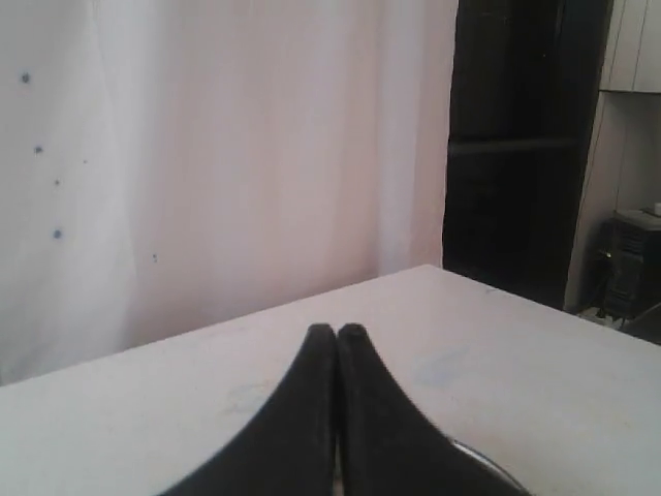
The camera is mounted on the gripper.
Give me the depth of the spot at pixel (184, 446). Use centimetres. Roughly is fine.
48 centimetres
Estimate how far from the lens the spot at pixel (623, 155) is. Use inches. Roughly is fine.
80 inches
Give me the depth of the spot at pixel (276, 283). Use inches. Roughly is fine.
33 inches
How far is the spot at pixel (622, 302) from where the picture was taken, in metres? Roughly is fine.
2.10 metres
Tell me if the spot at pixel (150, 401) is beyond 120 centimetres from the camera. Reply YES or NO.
NO
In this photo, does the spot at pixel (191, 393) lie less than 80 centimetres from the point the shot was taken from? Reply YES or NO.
YES
